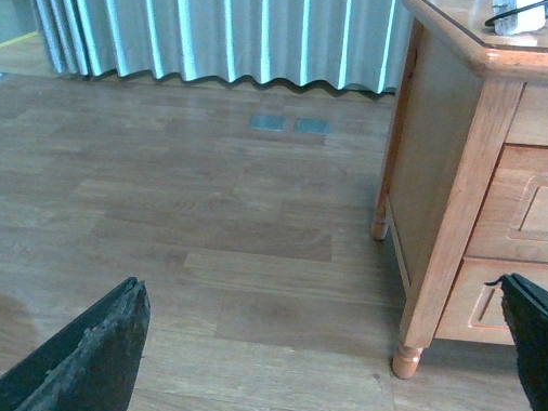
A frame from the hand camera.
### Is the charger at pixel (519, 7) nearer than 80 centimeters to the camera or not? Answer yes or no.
yes

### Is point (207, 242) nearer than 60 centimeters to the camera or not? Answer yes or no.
no

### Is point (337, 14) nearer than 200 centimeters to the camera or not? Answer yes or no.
yes

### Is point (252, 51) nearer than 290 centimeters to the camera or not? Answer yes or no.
yes

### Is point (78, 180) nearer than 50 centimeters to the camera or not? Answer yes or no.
no

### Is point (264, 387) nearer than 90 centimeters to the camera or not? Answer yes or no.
yes

